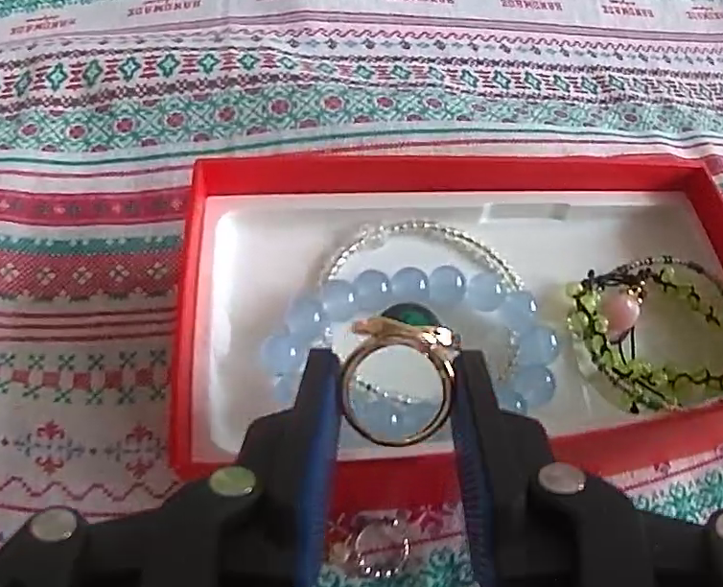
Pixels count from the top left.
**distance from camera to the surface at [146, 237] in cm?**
About 21.3 centimetres

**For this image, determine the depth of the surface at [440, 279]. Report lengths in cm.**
About 16.8 centimetres

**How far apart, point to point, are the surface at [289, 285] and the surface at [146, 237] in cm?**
About 7.7 centimetres

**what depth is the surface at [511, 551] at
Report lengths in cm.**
About 7.0 centimetres

